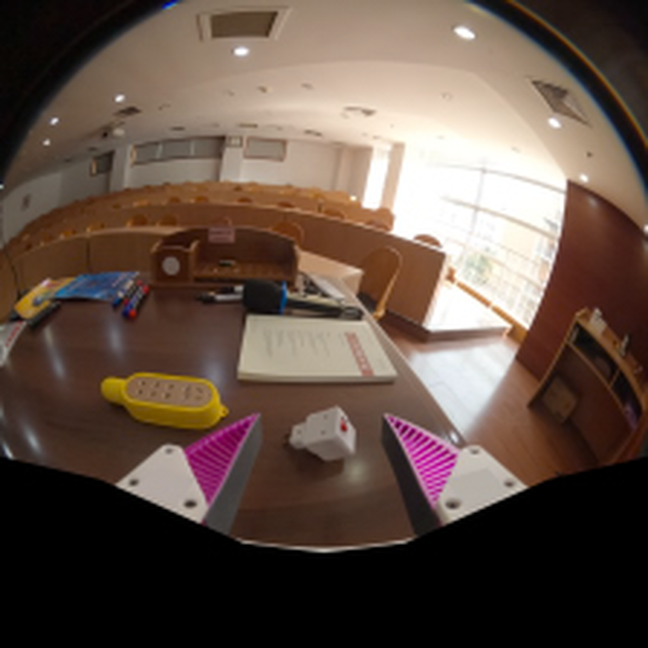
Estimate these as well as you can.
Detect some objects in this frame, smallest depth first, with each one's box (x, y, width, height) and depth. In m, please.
1. white book: [237, 315, 159, 67], 0.422 m
2. black microphone: [243, 281, 119, 37], 0.510 m
3. wooden desk organizer: [150, 229, 148, 57], 0.554 m
4. wooden chair: [359, 246, 43, 72], 2.078 m
5. wooden chair: [124, 214, 24, 15], 2.524 m
6. wooden chair: [272, 220, 32, 26], 2.551 m

